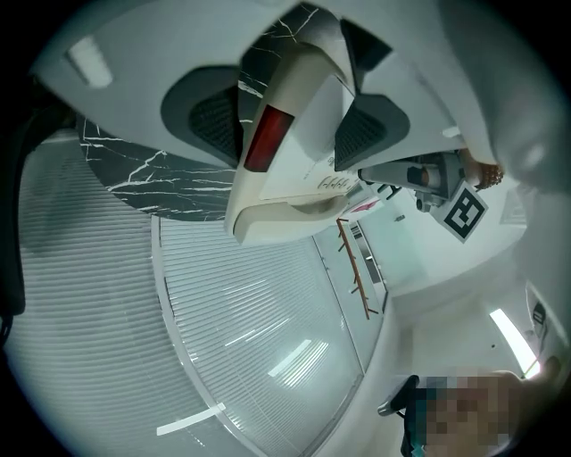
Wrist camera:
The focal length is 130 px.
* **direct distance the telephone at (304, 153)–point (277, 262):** 0.807 m.
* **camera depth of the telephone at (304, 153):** 0.081 m.
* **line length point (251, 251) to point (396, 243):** 3.045 m.
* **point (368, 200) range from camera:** 1.185 m.
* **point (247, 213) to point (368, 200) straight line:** 1.401 m.
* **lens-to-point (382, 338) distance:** 1.381 m.
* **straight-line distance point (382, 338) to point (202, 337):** 2.263 m.
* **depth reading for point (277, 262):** 0.846 m.
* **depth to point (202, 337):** 0.418 m.
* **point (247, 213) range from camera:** 0.096 m.
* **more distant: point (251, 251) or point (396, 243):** Point (396, 243).
